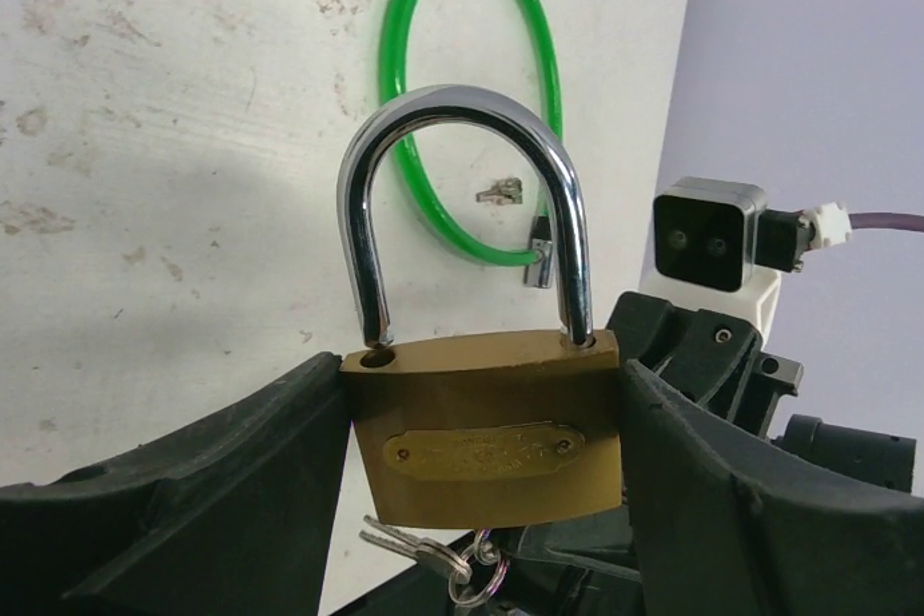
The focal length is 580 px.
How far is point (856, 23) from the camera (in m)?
0.665
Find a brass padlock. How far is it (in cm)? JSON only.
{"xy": [482, 409], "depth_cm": 13.1}
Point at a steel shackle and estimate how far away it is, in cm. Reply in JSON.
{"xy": [435, 104], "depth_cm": 11.6}
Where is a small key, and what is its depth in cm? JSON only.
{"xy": [423, 549], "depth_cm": 17.9}
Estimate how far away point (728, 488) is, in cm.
7.0
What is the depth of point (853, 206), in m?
0.665
